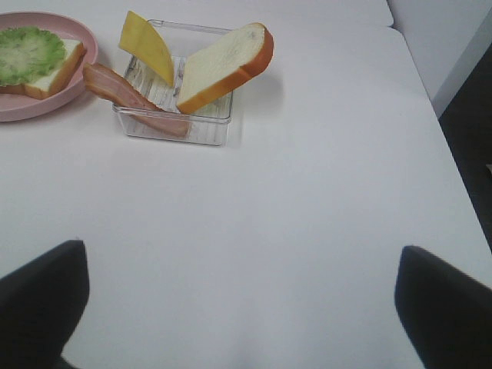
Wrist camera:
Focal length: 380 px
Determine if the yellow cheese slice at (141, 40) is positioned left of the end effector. yep
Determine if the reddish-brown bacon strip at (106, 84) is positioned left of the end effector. yep
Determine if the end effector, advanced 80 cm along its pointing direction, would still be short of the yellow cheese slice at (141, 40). nope
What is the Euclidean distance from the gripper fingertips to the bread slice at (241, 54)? about 36.4 cm
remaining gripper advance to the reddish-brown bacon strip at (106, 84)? about 32.2 cm
